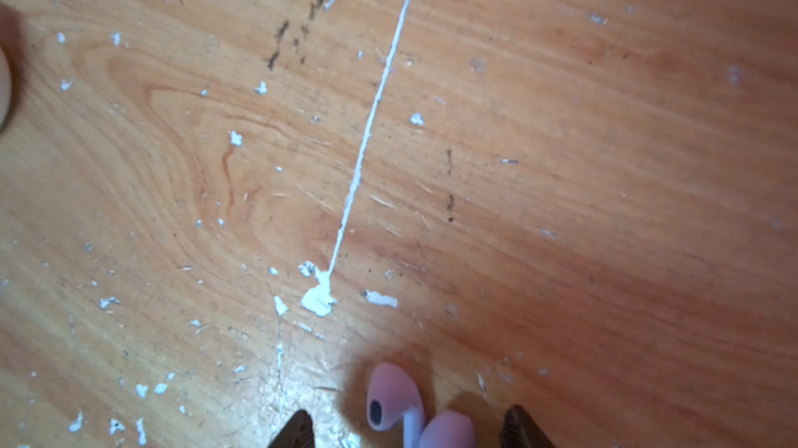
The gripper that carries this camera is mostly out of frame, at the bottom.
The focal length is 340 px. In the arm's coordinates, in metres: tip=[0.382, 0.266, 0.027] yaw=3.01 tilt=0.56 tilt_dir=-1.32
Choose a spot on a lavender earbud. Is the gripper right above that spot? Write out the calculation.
Lavender earbud: at (395, 402)
Spot straight below the gripper: (407, 421)
Gap right in the image: about -0.002 m
Gap up in the image: about 0.007 m
Image right, in the arm's axes = (cos(yaw), sin(yaw)) = (cos(3.01), sin(3.01)) = (-0.991, 0.131)
Image up, in the arm's axes = (-sin(yaw), cos(yaw)) = (-0.131, -0.991)
Move = gap right * image right + gap up * image up = -0.002 * (-0.991, 0.131) + 0.007 * (-0.131, -0.991) = (0.001, -0.007) m
New position = tip + move = (0.382, 0.266) + (0.001, -0.007) = (0.383, 0.259) m
Distance to move = sqrt(0.001^2 + (-0.007)^2) = 0.007 m
Lined up (within 0.02 m)? 0.007 < 0.02, so yes
